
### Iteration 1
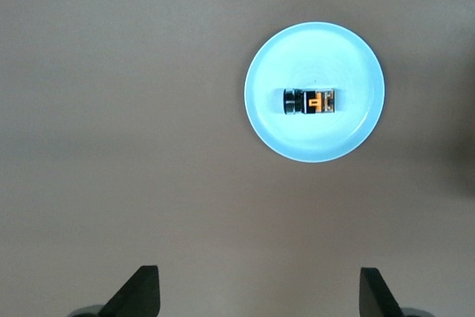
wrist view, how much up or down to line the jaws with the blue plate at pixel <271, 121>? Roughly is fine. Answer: Up 0.08 m

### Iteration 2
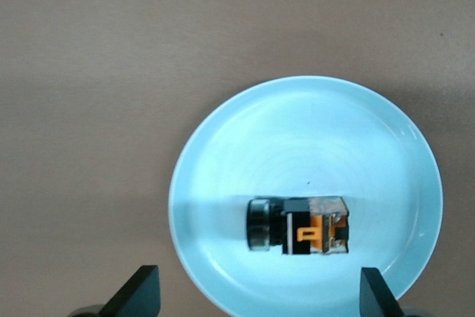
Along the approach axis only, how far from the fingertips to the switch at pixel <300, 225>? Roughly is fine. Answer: 0.05 m
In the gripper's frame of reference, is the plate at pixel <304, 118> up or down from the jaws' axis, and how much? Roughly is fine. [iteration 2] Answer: Up 0.08 m
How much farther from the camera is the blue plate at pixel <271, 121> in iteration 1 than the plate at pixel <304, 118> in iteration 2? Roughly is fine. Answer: 0.25 m
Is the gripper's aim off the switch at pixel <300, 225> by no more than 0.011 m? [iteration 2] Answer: No
